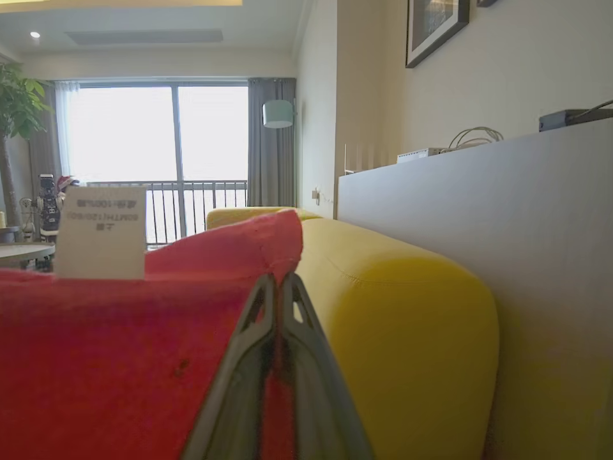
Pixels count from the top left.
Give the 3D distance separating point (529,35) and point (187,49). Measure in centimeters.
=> 354
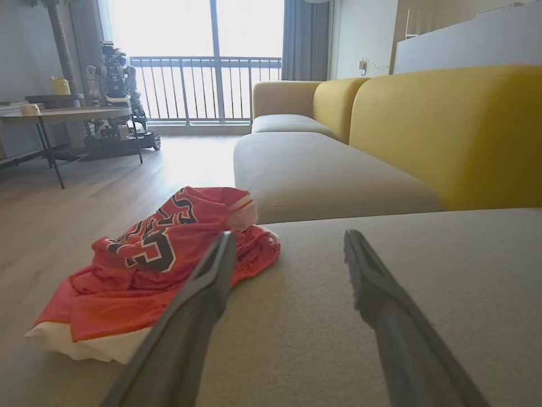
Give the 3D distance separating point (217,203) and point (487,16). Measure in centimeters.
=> 133
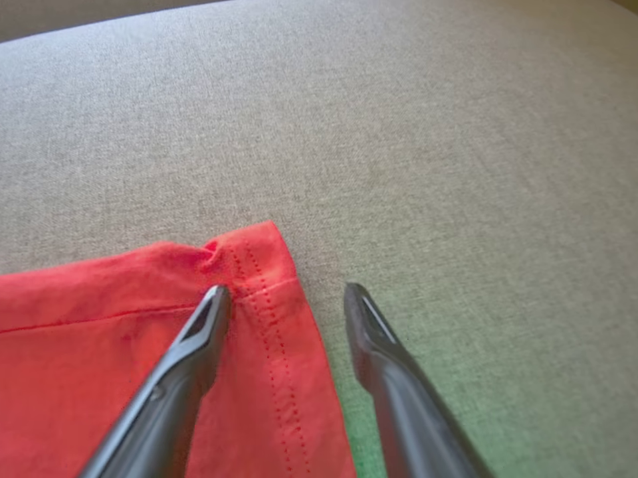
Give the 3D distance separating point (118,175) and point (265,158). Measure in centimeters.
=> 6
